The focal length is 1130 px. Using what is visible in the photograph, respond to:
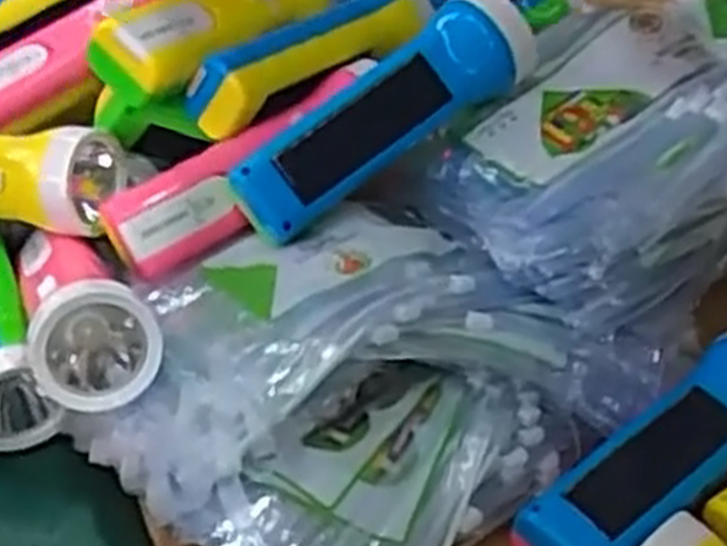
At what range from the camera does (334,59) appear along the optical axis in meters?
0.59

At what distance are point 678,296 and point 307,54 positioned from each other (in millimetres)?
219

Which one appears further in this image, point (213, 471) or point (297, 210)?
point (297, 210)

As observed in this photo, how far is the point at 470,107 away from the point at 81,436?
24.6 centimetres

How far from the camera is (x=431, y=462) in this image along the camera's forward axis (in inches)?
18.67

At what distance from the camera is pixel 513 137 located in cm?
55.9

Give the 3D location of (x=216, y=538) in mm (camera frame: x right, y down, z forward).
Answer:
(-58, 105, 448)

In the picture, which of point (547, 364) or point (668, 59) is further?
point (668, 59)

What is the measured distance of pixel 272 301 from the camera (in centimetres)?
50.3

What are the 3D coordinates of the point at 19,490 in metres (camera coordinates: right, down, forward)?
(-0.163, 0.103, 0.533)

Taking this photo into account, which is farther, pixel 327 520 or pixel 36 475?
pixel 36 475

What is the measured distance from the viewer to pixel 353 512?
1.504 feet

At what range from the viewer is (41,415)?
537 mm

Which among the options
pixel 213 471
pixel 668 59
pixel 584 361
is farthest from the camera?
pixel 668 59

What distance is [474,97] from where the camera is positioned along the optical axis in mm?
566

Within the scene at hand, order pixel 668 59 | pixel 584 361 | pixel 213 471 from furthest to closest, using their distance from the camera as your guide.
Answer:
pixel 668 59 > pixel 584 361 > pixel 213 471

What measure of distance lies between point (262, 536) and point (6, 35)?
0.36 metres

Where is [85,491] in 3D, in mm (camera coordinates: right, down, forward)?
(-129, 102, 524)

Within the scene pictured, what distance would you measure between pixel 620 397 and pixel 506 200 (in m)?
0.10

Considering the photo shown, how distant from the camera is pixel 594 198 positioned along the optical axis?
20.16 inches

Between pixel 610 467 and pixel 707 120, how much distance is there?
165 mm

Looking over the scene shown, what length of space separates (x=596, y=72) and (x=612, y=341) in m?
0.15

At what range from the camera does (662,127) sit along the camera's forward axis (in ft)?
1.74
